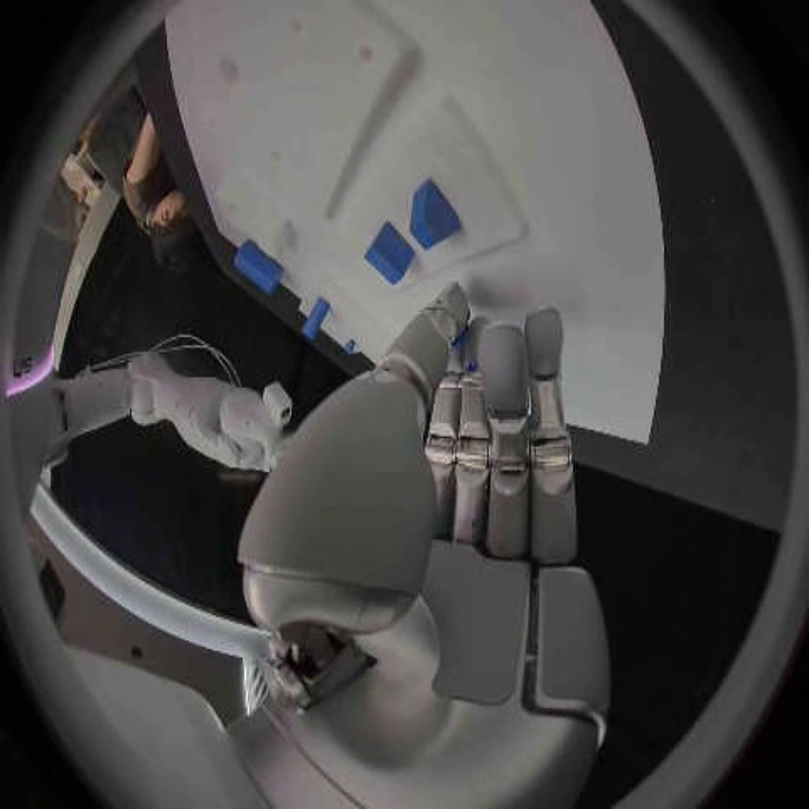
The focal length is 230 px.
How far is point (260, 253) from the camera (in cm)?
22.1
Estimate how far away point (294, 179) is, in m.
0.103
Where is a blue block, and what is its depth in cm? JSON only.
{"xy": [433, 219], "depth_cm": 7.5}
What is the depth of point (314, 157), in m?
0.084
